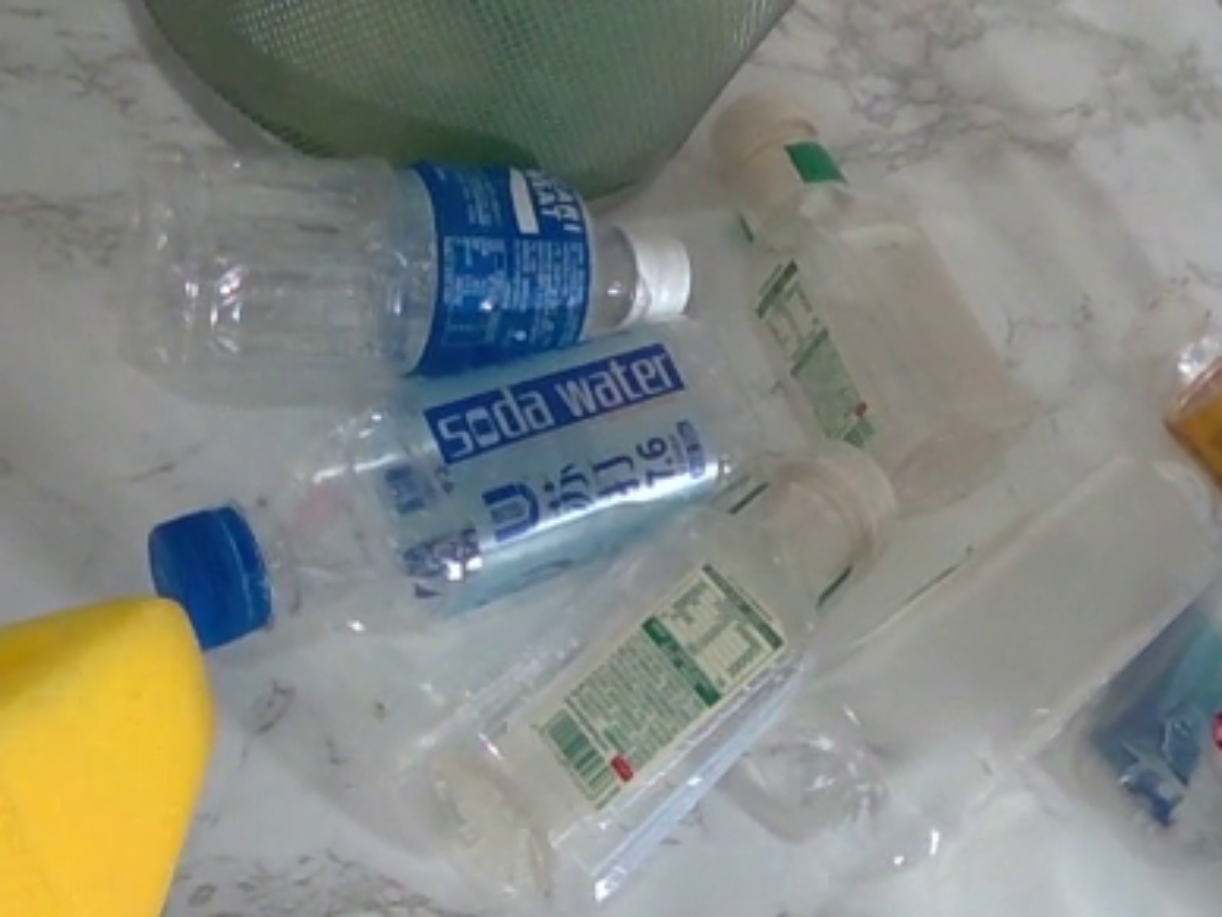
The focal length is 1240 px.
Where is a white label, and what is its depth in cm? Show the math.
Pixel: (710, 638)
Edge pixels: (621, 642), (697, 726)
Size in pixels = sqrt((697 - 621)^2 + (726 - 642)^2) = 113 px
Actual size ≈ 2.8 cm
Depth = focal length * actual size / size in pixels = 1240 * 2.8 / 113 = 30.7 cm
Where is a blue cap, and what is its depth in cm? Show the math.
Pixel: (206, 562)
Edge pixels: (190, 514), (233, 642)
Size in pixels = sqrt((233 - 190)^2 + (642 - 514)^2) = 135 px
Actual size ≈ 3.2 cm
Depth = focal length * actual size / size in pixels = 1240 * 3.2 / 135 = 29.4 cm
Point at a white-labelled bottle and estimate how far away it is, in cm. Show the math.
Pixel: (880, 348)
Edge pixels: (770, 348), (932, 246)
Size in pixels = sqrt((932 - 770)^2 + (348 - 246)^2) = 191 px
Actual size ≈ 6.8 cm
Depth = focal length * actual size / size in pixels = 1240 * 6.8 / 191 = 44.1 cm
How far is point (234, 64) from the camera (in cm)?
36.4
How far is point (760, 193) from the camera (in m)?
0.462
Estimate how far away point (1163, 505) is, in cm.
43.8
